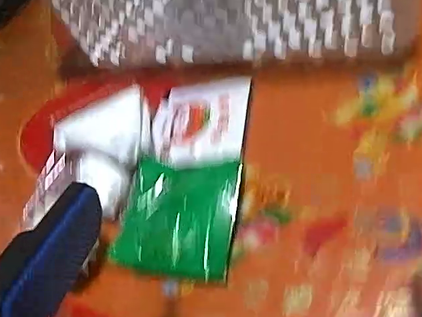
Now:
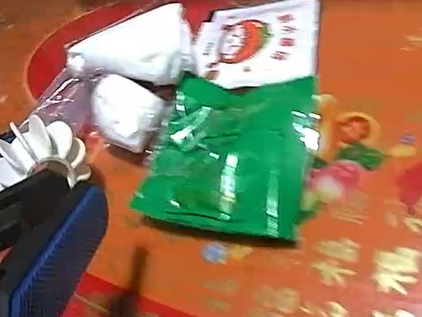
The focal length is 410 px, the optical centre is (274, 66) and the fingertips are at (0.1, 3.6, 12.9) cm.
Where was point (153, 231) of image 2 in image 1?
[124, 274]
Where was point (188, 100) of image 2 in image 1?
[146, 177]
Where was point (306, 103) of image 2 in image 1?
[234, 176]
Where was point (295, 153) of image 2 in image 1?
[225, 217]
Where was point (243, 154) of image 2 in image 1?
[188, 215]
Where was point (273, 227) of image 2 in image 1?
[208, 271]
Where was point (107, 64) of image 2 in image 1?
[84, 143]
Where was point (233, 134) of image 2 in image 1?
[181, 201]
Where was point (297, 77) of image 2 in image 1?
[228, 155]
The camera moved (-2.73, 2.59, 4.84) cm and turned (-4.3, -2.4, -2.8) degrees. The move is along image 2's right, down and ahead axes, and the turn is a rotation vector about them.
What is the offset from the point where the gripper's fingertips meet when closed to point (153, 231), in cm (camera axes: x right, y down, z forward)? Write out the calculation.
Same point in image 1: (124, 274)
Lens distortion: too large to triangulate
Depth ≈ 14.9 cm
Right of the camera ≈ -4.8 cm
Down from the camera ≈ 6.6 cm
Offset = (right, down, depth) - fingertips = (-4.8, 6.6, 14.9) - (0.1, 3.6, 12.9) = (-4.9, 3.0, 2.0) cm
Is that point where the fingertips would close? no
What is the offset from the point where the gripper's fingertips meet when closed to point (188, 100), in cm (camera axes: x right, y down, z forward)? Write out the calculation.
Same point in image 1: (146, 177)
Lens distortion: too large to triangulate
Depth ≈ 17.2 cm
Right of the camera = (x - centre x) * depth / focal length = (188 - 274) * 17.2 / 410 = -3.6 cm
Down from the camera = (y - centre y) * depth / focal length = (100 - 66) * 17.2 / 410 = 1.4 cm
Offset = (right, down, depth) - fingertips = (-3.6, 1.4, 17.2) - (0.1, 3.6, 12.9) = (-3.7, -2.2, 4.3) cm
Is that point where the fingertips would close? no
